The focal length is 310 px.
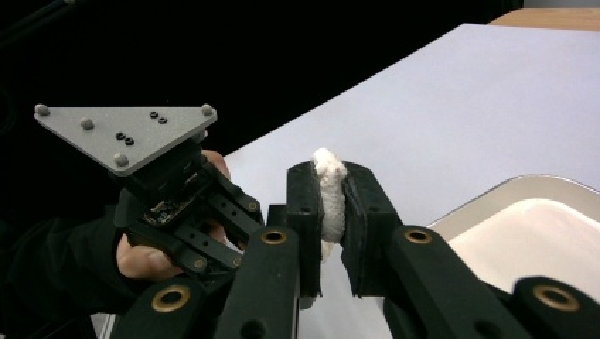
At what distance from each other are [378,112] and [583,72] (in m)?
0.212

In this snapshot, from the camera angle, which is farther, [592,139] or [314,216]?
[592,139]

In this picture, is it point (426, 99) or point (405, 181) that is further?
point (426, 99)

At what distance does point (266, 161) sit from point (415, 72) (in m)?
0.262

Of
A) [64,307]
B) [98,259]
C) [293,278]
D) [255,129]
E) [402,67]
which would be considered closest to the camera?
[293,278]

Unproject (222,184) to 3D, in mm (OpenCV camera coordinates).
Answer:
(-50, 9, 205)

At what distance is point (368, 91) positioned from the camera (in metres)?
0.487

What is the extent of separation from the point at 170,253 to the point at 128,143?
0.233 ft

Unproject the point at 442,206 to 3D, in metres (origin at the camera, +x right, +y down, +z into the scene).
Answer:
(0.121, 0.031, 0.258)

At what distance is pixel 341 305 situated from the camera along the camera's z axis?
0.229m

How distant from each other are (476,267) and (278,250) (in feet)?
0.636

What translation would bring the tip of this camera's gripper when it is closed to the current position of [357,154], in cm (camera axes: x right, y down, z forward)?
(6.1, -2.7, 25.6)

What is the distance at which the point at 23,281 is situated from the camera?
26.4 cm

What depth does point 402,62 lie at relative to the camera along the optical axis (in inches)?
20.25

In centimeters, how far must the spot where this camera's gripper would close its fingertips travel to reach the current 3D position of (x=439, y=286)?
6.1

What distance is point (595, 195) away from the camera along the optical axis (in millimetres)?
193

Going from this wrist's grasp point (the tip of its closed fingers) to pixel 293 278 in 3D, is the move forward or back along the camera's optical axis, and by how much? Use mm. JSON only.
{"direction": "back", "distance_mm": 54}

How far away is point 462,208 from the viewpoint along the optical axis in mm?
228

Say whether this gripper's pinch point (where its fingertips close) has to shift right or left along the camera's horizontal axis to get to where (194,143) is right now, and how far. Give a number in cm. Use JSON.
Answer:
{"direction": "left", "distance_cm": 7.1}

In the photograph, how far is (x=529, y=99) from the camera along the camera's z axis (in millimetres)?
311

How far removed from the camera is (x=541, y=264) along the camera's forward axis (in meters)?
0.190

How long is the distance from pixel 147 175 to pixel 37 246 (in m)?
0.192

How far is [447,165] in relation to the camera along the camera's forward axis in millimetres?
291

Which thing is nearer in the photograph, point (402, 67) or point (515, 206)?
point (515, 206)

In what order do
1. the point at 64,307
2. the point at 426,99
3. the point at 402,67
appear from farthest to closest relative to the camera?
the point at 402,67 → the point at 426,99 → the point at 64,307

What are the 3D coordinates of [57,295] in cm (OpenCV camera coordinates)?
(-20.7, 10.8, 26.2)

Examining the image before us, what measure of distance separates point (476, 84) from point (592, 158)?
0.563 feet
